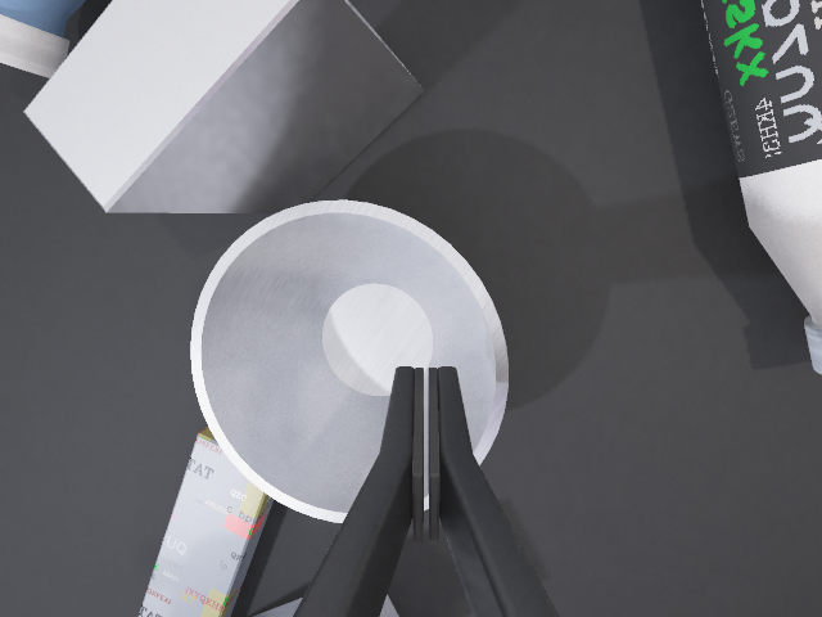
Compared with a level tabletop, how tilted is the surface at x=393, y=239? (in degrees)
61°

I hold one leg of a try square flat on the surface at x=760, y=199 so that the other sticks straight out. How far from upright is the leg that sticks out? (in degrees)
75°

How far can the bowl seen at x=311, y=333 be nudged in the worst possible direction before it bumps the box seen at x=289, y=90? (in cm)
0.5 centimetres

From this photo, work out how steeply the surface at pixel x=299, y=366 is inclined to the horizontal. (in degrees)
53°

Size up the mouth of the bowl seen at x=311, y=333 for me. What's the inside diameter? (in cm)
8.8 centimetres

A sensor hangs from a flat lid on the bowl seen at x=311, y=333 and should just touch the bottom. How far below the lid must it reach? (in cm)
3.9 centimetres

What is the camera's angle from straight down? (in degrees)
15°

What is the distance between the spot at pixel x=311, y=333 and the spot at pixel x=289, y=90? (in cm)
9.7 centimetres

